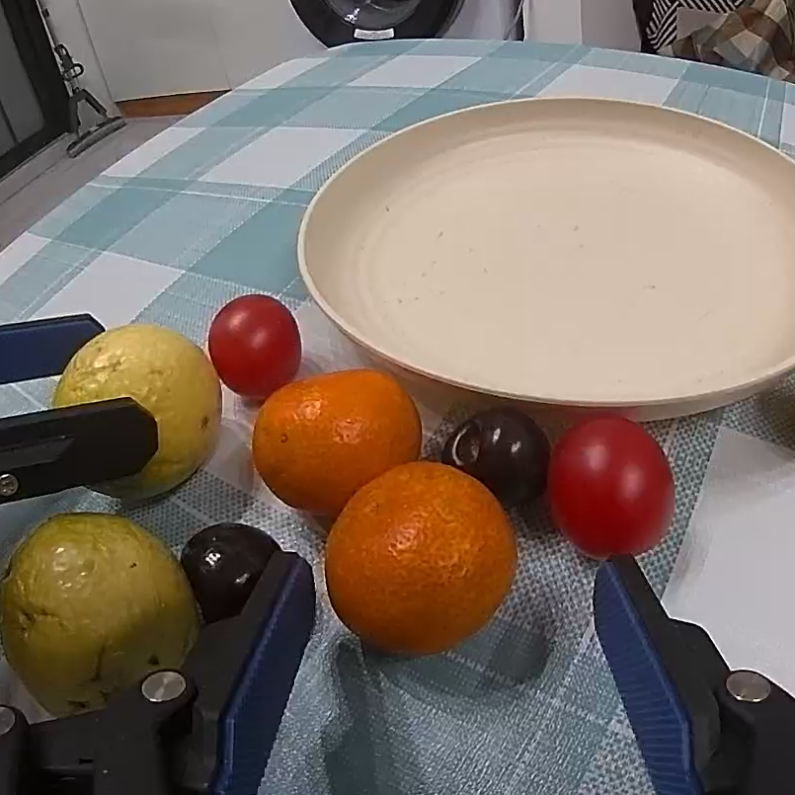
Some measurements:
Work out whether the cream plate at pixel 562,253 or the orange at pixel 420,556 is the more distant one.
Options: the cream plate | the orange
the cream plate
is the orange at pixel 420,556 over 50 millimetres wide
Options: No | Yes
No
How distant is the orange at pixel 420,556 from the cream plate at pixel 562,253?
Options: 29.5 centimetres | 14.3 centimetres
14.3 centimetres
